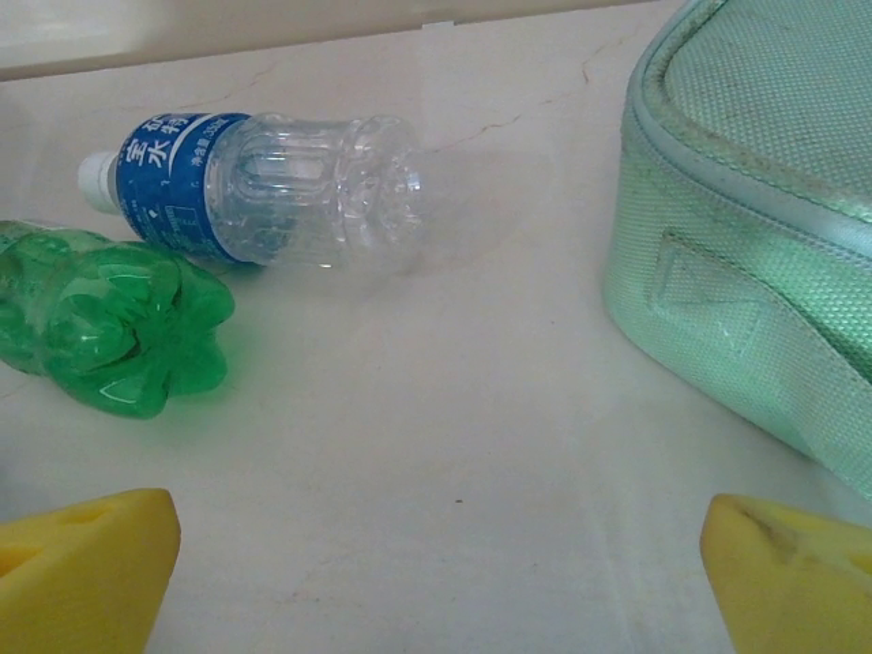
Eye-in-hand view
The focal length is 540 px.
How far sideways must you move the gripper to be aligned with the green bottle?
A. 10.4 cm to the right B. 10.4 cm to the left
B
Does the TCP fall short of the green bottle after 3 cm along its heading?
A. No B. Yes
B
